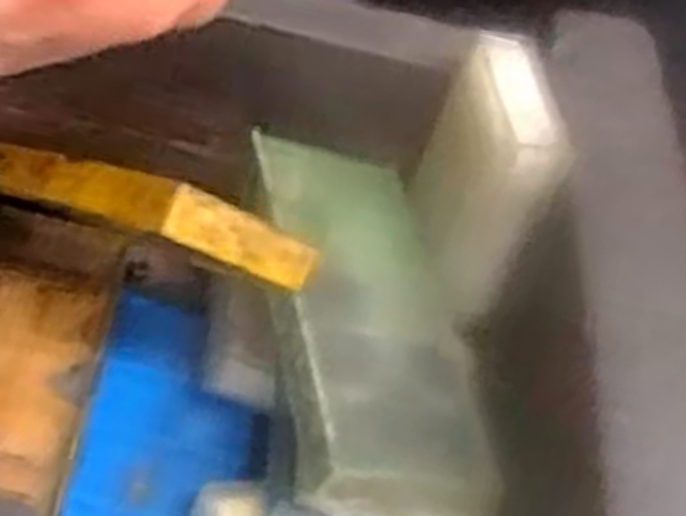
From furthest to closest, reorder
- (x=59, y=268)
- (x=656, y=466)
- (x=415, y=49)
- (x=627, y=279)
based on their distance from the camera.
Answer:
(x=59, y=268), (x=415, y=49), (x=627, y=279), (x=656, y=466)

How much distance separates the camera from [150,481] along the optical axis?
286 mm

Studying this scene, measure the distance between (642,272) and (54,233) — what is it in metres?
0.159

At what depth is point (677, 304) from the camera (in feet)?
0.770

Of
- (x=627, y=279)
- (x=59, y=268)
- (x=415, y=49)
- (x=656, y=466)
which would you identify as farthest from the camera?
(x=59, y=268)

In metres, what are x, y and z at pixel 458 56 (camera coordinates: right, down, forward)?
(0.026, -0.046, 0.286)

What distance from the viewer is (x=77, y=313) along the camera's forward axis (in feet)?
1.017

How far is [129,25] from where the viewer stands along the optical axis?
211 millimetres

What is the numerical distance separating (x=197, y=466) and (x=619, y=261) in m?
0.113

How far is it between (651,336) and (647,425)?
0.78 inches

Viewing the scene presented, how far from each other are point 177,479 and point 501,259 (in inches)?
3.57

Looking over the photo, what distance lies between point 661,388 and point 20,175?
0.145m

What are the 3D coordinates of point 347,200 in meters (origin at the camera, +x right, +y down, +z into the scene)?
(0.001, -0.013, 0.289)

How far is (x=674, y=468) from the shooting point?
0.212m

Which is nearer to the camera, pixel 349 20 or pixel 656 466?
pixel 656 466

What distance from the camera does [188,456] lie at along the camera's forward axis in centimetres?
29.4

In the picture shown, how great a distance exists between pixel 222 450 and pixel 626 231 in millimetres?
111

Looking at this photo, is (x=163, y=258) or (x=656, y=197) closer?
(x=656, y=197)

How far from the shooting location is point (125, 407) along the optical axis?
29.4cm

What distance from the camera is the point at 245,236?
0.805 ft

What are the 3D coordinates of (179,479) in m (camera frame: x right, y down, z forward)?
(-0.038, 0.052, 0.290)

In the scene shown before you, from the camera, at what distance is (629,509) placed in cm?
20.5

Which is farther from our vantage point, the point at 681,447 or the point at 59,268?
the point at 59,268
